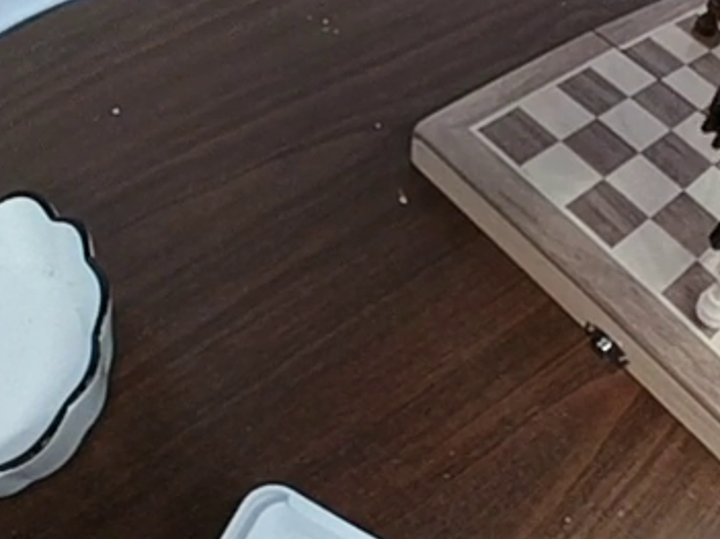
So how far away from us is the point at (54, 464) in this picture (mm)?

257 millimeters.

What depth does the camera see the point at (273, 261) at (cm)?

32.7 centimeters.

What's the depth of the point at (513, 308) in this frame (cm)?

31.1 centimeters.

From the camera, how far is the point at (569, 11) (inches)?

17.3 inches.

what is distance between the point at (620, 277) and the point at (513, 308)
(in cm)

5.1 centimeters.

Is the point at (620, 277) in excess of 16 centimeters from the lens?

Yep.

